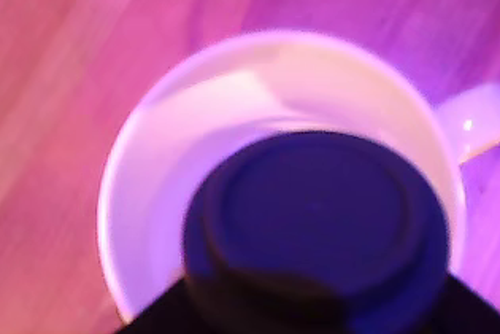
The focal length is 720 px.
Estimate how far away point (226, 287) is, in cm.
8.1
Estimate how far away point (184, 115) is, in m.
0.168
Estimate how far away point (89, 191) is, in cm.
23.5
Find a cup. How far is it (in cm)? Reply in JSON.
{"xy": [259, 85], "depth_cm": 17.4}
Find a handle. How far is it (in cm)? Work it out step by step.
Pixel: (481, 116)
Opposite edges: (467, 91), (494, 145)
Apparent size = √((494 - 467)² + (145 - 91)²) = 60 px
Real size ≈ 1.5 cm
Depth = focal length × real size / apparent size = 720 × 1.5 / 60 = 18.0 cm
